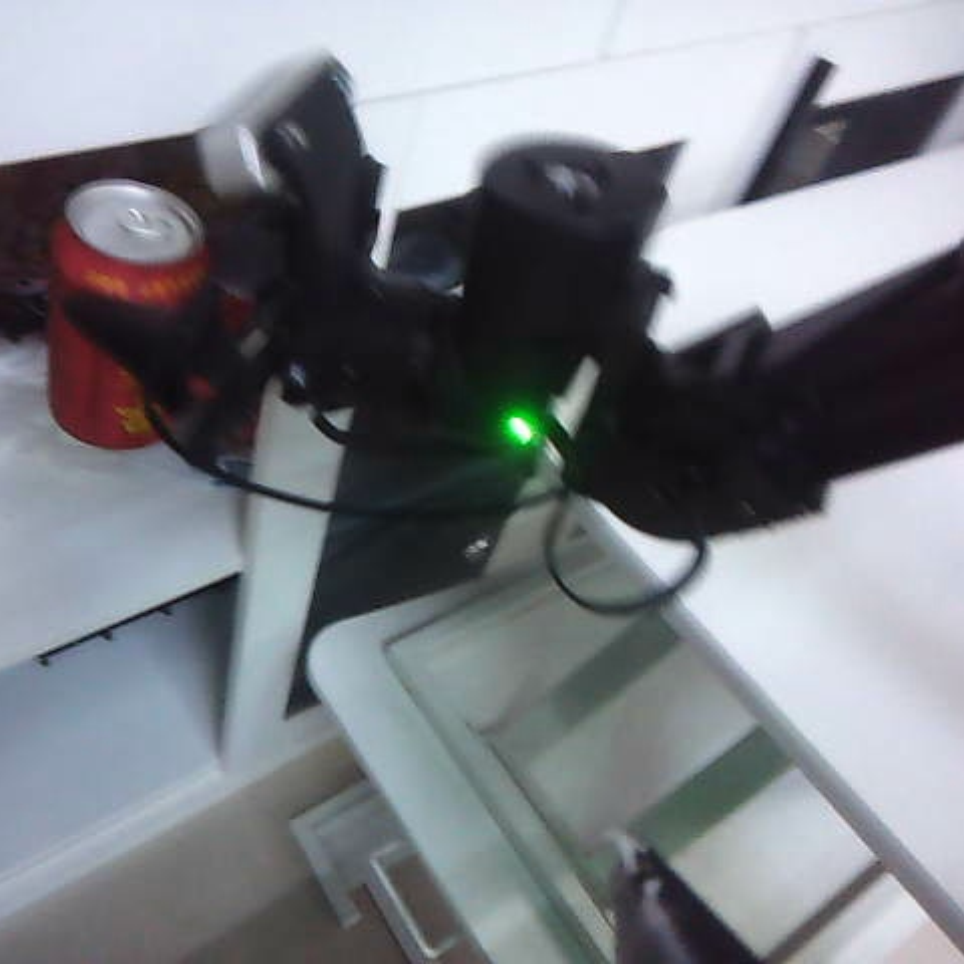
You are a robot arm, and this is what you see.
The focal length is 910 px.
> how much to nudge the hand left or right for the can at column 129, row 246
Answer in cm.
Left 8.9 cm.
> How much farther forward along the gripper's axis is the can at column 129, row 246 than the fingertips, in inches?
12.7 in.
